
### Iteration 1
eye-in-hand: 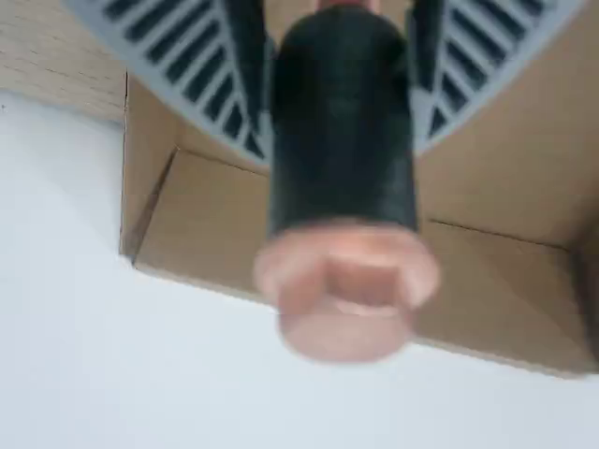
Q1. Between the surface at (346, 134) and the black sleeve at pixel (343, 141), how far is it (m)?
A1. 0.002 metres.

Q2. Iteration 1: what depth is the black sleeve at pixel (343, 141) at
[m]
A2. 0.101 metres.


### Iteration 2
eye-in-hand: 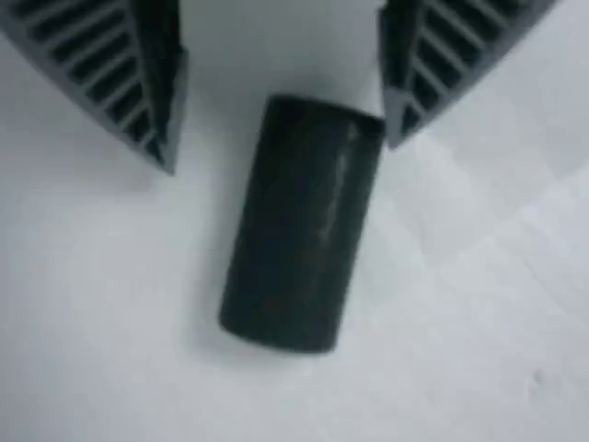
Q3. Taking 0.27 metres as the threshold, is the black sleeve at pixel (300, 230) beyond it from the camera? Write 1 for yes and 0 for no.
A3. 0

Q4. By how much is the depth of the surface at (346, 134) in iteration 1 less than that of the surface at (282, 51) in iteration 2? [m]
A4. 0.046 metres.

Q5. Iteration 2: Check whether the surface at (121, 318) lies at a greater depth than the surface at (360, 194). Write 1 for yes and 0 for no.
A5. 1

